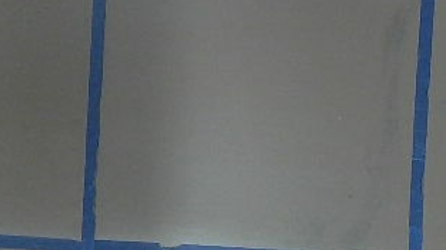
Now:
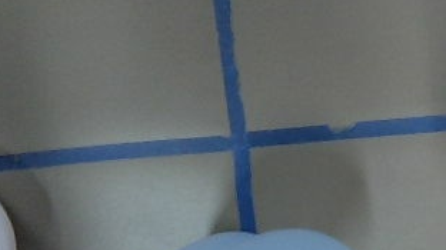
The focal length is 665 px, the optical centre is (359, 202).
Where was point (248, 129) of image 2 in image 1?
[96, 237]
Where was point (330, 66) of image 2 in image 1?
[168, 198]
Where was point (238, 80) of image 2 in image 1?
[94, 198]
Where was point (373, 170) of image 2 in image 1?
out of view
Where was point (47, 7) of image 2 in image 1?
out of view
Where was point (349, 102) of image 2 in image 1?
[178, 228]
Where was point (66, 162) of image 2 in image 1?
out of view
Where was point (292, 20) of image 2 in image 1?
[143, 160]
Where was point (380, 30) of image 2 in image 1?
[210, 177]
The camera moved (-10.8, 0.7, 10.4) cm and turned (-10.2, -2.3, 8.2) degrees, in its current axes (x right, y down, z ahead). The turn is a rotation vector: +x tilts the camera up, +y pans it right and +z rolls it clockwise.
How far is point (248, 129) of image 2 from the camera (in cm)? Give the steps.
Match in image 1: (96, 237)
Lens distortion: small
Corrected for the turn = (96, 237) rotated by (10.2, 2.3, -8.2) degrees = (125, 154)
Shift in x = 125 − 248 = -123 px
Pixels from centre = 125 − 359 = -234 px
Depth = (focal length × move right − pixels from centre × move ahead) / shift = (665 × (-10.8) − (-234) × 10.4) / (-123) = (-7182 − (-2433.6)) / (-123) = -4748.4 / (-123) = 38.6 cm
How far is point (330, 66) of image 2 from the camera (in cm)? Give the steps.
Match in image 1: (168, 198)
Lens distortion: small
Corrected for the turn = (168, 198) rotated by (10.2, 2.3, -8.2) degrees = (187, 105)
Shift in x = 187 − 330 = -143 px
Pixels from centre = 187 − 359 = -172 px
Depth = (focal length × move right − pixels from centre × move ahead) / shift = (665 × (-10.8) − (-172) × 10.4) / (-143) = (-7182 − (-1788.8)) / (-143) = -5393.2 / (-143) = 37.7 cm
